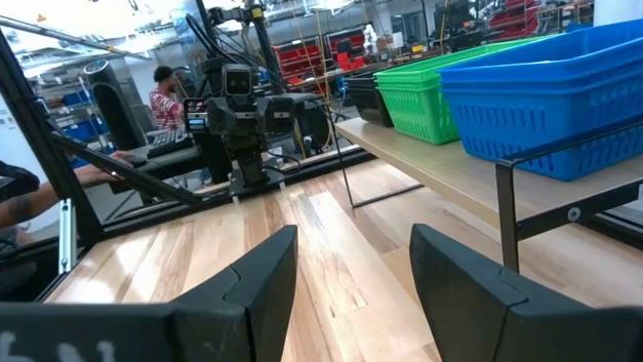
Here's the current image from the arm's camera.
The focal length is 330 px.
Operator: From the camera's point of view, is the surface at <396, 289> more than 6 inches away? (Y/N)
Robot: Y
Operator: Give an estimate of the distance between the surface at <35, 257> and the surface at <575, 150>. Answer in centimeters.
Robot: 93.4
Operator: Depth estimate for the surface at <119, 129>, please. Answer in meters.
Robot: 1.644
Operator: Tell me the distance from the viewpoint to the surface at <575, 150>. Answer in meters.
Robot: 0.180
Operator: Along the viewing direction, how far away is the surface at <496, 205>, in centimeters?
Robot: 18.8
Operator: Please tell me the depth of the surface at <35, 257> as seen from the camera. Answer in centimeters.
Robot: 70.5
